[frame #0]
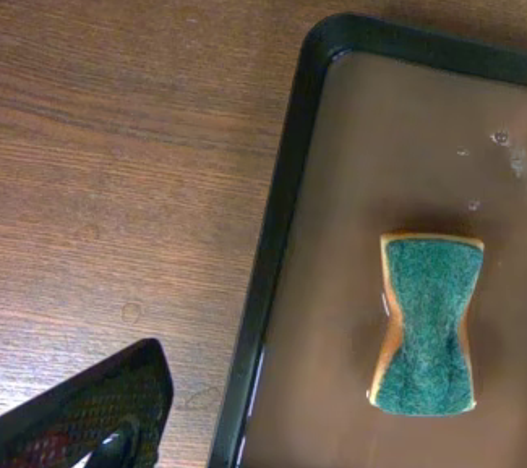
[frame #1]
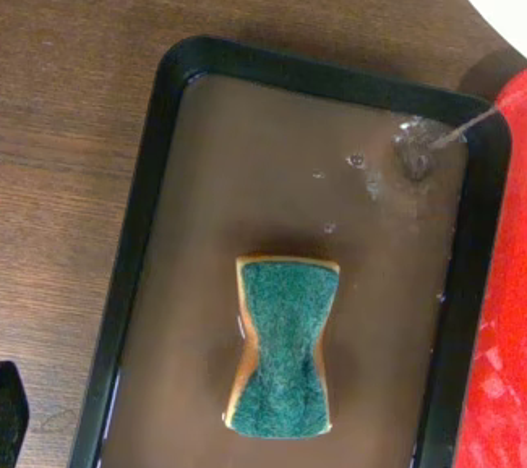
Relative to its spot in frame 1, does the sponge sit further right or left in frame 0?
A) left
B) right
B)
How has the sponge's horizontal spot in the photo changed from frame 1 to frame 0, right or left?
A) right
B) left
A)
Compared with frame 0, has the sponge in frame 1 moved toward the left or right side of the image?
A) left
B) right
A)
